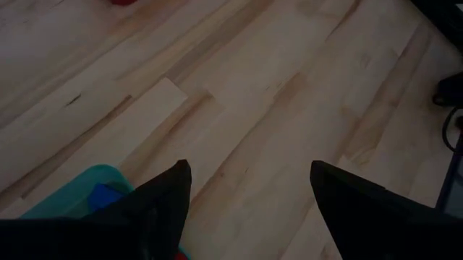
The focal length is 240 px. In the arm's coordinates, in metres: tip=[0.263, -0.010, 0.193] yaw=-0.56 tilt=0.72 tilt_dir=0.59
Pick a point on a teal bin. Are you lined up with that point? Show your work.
Teal bin: at (79, 187)
Going straight down, the gripper lands at: (187, 192)
Error right in the picture ≈ -0.106 m
Error up in the picture ≈ 0.000 m
Picture right, in the arm's axes = (cos(yaw), sin(yaw)) = (cos(-0.56), sin(-0.56)) = (0.847, -0.531)
Picture up, in the arm's axes = (-sin(yaw), cos(yaw)) = (0.531, 0.847)
Move = error right * picture right + error up * picture up = -0.106 * (0.847, -0.531) + 0.000 * (0.531, 0.847) = (-0.090, 0.056) m
New position = tip + move = (0.263, -0.010) + (-0.090, 0.056) = (0.173, 0.046) m
Distance to move = sqrt((-0.090)^2 + 0.056^2) = 0.106 m
Lined up (within 0.02 m)? 0.106 >= 0.02, so no
